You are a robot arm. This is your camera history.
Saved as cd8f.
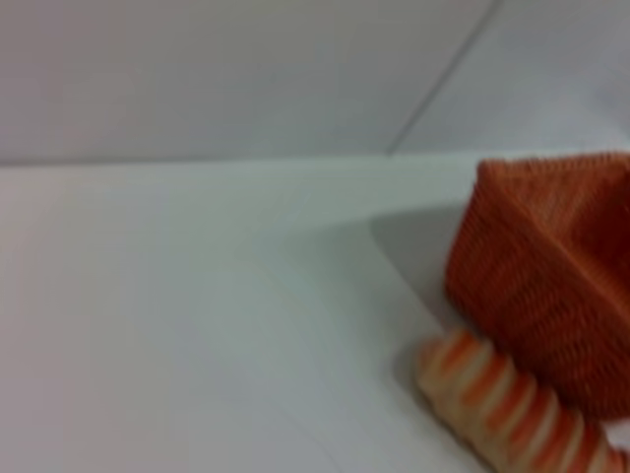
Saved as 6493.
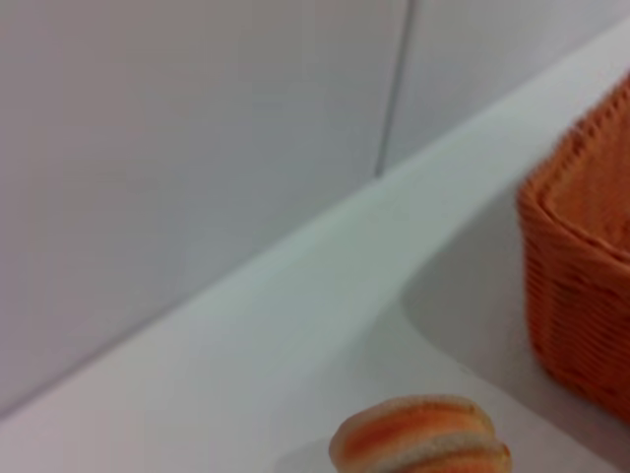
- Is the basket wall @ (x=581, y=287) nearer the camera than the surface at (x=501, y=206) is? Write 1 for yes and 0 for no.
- 1
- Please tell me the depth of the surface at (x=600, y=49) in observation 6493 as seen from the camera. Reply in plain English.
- Roughly 60 cm from the viewpoint.
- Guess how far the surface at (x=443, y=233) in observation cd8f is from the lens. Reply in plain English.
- About 53 cm from the camera.
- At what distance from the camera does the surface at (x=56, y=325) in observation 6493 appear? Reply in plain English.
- About 26 cm from the camera.
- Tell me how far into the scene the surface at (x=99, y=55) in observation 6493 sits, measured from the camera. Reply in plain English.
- 21 cm from the camera.
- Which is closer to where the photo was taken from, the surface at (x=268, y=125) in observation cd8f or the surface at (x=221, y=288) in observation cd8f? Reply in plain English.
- The surface at (x=221, y=288) in observation cd8f is closest.
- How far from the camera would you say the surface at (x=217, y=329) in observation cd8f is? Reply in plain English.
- Close to 34 cm.
